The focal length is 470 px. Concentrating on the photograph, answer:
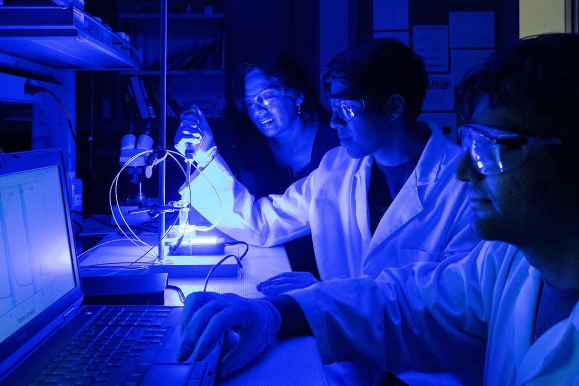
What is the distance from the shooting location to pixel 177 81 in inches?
118

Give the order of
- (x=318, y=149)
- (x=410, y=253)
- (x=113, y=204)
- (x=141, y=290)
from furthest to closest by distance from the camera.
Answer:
(x=113, y=204)
(x=318, y=149)
(x=410, y=253)
(x=141, y=290)

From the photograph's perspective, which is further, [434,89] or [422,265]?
[434,89]

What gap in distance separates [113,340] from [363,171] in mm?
1210

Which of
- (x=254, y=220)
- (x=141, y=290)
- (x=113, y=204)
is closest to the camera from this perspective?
(x=141, y=290)

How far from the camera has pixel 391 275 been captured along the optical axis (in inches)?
43.4

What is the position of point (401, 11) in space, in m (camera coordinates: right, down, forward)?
(0.68, -1.11, 2.86)

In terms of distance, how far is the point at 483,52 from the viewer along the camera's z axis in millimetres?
2881

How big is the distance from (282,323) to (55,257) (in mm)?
438

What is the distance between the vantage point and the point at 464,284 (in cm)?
103

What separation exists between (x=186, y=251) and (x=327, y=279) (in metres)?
0.63

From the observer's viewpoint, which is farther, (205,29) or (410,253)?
(205,29)

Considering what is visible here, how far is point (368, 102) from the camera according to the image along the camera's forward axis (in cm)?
166

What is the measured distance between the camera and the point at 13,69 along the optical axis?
1737mm

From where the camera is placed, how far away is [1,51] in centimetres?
151

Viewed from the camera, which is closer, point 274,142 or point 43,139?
point 43,139

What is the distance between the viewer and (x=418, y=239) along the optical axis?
1.53 metres

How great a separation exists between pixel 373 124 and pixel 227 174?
2.11ft

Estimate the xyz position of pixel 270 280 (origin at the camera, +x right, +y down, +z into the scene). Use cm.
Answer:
(-5, 21, 115)

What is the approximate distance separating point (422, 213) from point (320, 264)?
0.51 m

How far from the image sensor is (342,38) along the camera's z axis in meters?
2.87

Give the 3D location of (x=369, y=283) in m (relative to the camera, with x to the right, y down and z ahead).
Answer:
(0.18, 0.20, 1.04)

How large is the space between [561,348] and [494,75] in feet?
1.53
